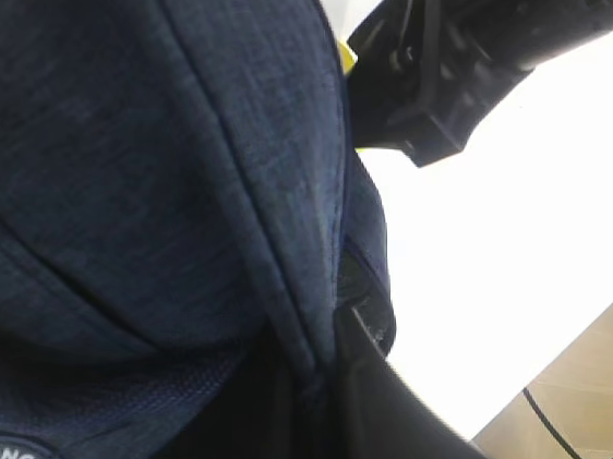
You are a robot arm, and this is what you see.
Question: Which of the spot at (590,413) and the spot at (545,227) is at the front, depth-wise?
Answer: the spot at (545,227)

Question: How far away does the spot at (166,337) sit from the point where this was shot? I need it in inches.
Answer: roughly 5.0 in

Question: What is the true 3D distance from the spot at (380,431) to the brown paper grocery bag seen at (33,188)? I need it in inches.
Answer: no brown paper grocery bag in view

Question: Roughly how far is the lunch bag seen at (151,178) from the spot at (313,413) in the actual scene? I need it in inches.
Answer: roughly 2.2 in

